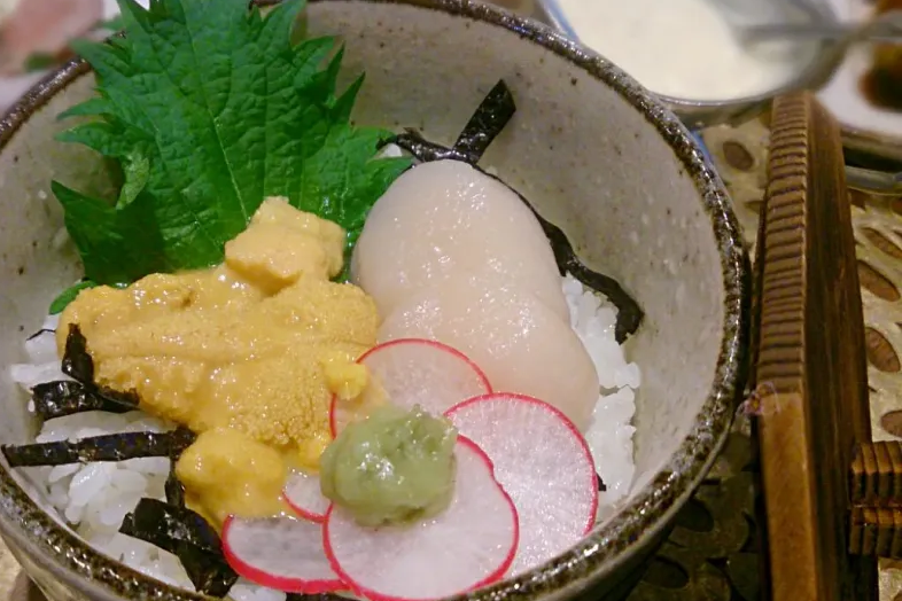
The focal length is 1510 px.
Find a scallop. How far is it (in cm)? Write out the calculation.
Position in the image: (504, 338)
Edge pixels: (410, 297), (598, 387)
Span in the image = sqrt((598 - 410)^2 + (387 - 297)^2) = 208 px
True span ≈ 3.4 cm
Depth = focal length * true span / span in the image = 1510 * 3.4 / 208 = 24.7 cm
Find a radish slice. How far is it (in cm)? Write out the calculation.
Position in the image: (432, 540)
Edge pixels: (342, 577), (514, 508)
Span in the image = sqrt((514 - 342)^2 + (577 - 508)^2) = 185 px
True span ≈ 2.7 cm
Depth = focal length * true span / span in the image = 1510 * 2.7 / 185 = 22.0 cm
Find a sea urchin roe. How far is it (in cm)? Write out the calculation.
Position in the image: (238, 337)
Edge pixels: (61, 349), (375, 319)
Span in the image = sqrt((375 - 61)^2 + (349 - 319)^2) = 315 px
True span ≈ 5.1 cm
Depth = focal length * true span / span in the image = 1510 * 5.1 / 315 = 24.4 cm
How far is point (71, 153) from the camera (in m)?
0.26
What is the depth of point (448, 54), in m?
0.27
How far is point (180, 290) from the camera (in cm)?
25.2
